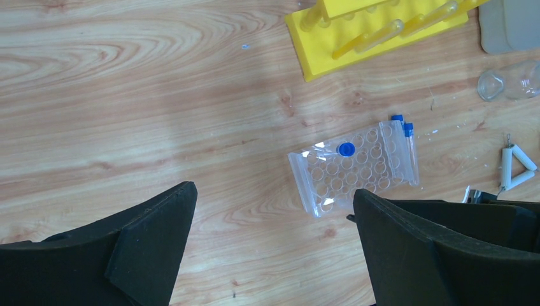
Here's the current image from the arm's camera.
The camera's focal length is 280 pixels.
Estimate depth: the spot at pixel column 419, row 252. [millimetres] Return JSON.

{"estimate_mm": 81}

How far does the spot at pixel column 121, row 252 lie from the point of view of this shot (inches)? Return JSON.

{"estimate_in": 3.1}

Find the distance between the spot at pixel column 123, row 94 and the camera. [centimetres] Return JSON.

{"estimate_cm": 28.7}

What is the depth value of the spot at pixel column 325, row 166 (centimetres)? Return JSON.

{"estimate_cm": 33.3}

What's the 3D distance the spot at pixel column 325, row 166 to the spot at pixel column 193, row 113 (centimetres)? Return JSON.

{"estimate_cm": 16.5}

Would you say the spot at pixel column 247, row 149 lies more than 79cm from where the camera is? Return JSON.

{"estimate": false}

